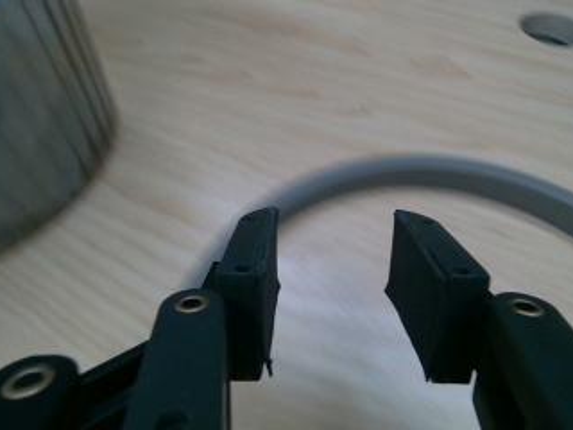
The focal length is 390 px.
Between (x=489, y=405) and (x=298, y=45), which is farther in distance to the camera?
(x=298, y=45)

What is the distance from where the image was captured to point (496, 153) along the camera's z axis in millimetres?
202

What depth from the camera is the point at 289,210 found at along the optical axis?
182mm

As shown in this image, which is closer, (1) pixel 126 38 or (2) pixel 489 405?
(2) pixel 489 405

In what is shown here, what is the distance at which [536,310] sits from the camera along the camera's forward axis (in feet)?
0.213

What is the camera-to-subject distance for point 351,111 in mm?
225

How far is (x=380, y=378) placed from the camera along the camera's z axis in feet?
0.450

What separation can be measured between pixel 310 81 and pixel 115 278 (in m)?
0.160

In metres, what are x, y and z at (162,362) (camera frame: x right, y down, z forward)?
(-0.017, 0.021, 0.055)

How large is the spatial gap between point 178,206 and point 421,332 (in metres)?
0.135

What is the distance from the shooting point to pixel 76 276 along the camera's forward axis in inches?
6.53

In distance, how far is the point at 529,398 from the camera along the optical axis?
0.051 metres

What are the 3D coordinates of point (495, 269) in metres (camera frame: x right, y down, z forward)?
(0.089, 0.023, 0.161)

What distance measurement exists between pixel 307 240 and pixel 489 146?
0.117 meters

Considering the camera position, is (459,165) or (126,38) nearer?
(459,165)

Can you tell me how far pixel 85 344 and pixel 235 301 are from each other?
0.106 meters

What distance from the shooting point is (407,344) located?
0.472ft

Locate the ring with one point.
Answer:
(477, 180)

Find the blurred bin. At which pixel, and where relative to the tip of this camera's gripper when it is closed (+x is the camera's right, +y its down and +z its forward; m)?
[4,135], offset (-0.123, -0.037, 0.043)
